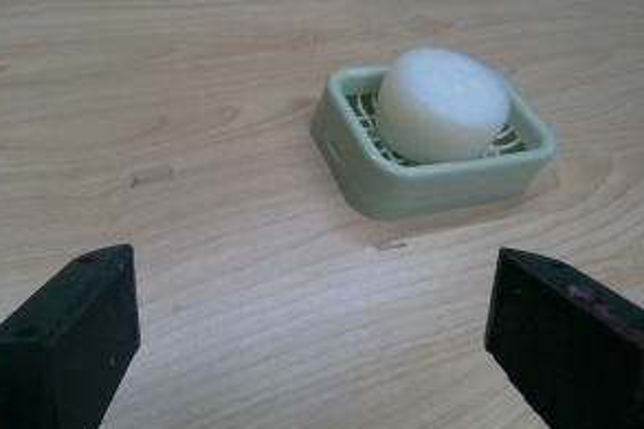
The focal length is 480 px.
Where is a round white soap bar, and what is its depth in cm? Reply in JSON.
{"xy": [442, 108], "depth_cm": 23.2}
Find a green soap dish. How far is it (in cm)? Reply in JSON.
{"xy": [394, 188], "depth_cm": 23.3}
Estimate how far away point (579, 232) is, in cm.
27.4
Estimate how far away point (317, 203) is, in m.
0.251
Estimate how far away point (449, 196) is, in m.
0.253
